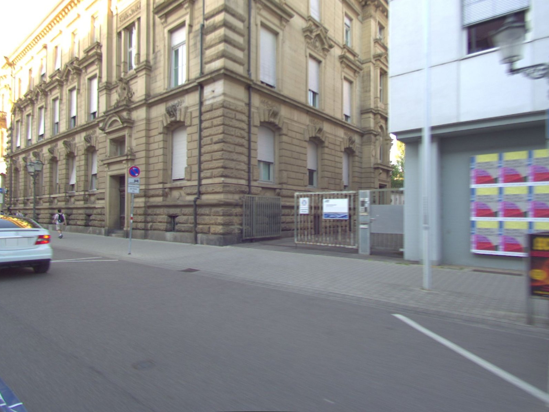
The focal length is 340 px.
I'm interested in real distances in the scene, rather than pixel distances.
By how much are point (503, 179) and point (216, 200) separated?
10073 mm

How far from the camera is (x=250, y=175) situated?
16.0 meters

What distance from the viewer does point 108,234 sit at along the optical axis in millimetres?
20411

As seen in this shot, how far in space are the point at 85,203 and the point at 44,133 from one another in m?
10.5

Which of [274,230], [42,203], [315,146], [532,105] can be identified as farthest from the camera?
[42,203]

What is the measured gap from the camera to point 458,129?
29.6 ft

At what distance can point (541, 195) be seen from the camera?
841 cm

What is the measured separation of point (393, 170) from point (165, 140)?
18240 millimetres

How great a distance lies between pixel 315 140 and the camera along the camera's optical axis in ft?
70.0

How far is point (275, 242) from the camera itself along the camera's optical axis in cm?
1593

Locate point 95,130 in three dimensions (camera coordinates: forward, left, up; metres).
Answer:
(22.84, 12.22, 4.98)

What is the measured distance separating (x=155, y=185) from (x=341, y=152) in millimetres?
12325

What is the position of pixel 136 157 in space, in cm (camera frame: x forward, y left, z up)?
(1881, 771, 267)

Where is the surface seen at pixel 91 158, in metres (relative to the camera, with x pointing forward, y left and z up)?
(24.04, 13.16, 3.29)

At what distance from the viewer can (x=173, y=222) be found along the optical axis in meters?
17.3

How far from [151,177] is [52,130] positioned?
643 inches

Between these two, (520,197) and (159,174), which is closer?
(520,197)

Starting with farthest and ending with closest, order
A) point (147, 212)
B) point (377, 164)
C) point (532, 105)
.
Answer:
point (377, 164), point (147, 212), point (532, 105)

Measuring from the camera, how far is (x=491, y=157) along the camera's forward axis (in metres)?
9.03

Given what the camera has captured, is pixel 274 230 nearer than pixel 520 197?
No

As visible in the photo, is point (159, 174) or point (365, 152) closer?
point (159, 174)

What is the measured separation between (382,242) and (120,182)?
651 inches

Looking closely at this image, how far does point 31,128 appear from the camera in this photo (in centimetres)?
3242
